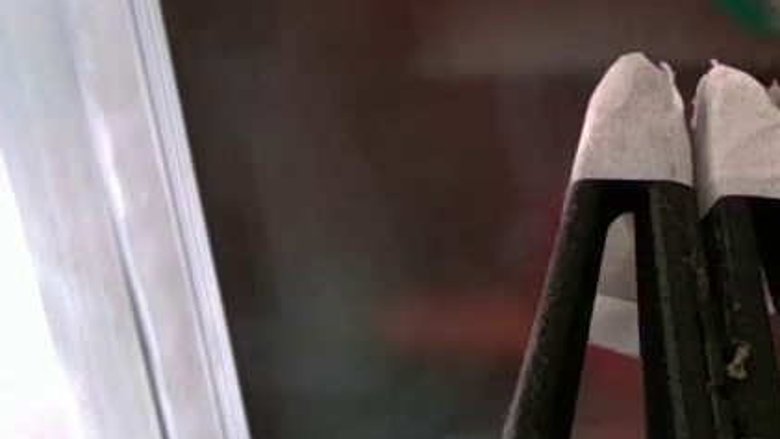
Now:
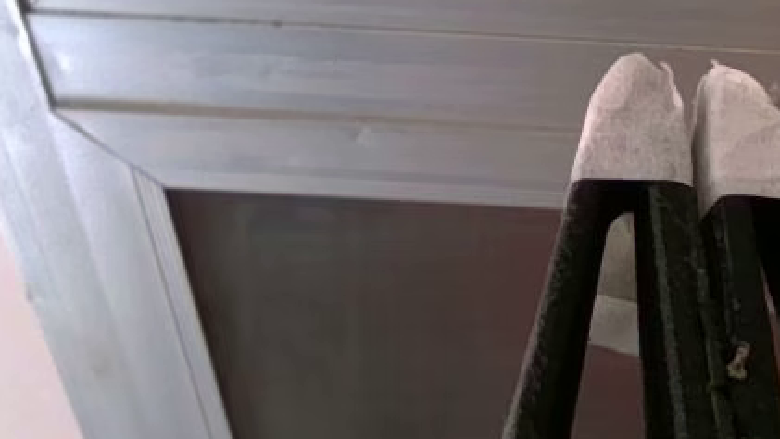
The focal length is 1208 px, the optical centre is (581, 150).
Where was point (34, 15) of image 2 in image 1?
out of view
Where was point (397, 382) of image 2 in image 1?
out of view
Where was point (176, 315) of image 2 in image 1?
out of view
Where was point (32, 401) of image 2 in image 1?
out of view
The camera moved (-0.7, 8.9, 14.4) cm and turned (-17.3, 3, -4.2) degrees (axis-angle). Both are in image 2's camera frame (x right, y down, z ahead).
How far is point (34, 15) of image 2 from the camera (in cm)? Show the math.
Same point in image 1: out of view, so can't triangulate
Depth: about 40.8 cm
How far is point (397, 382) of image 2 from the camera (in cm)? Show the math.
Same point in image 1: out of view, so can't triangulate
Depth: about 51.6 cm
